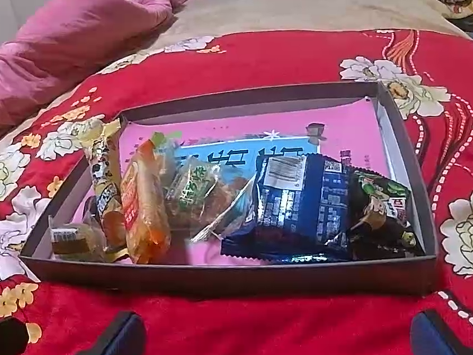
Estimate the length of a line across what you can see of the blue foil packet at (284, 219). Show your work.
Actual size: about 6.0 cm
Endpoints: (283, 156), (286, 262)
Size in pixels = sqrt((286 - 283)^2 + (262 - 156)^2) = 106 px
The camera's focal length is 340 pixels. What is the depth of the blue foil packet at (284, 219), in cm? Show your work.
Distance = focal length * actual size / size in pixels = 340 * 6.0 / 106 = 19.2 cm
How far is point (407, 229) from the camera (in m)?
0.191
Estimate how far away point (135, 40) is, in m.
0.819
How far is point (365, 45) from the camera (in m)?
0.510
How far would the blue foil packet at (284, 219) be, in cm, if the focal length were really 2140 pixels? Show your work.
Distance = focal length * actual size / size in pixels = 2140 * 6.0 / 106 = 121.1 cm
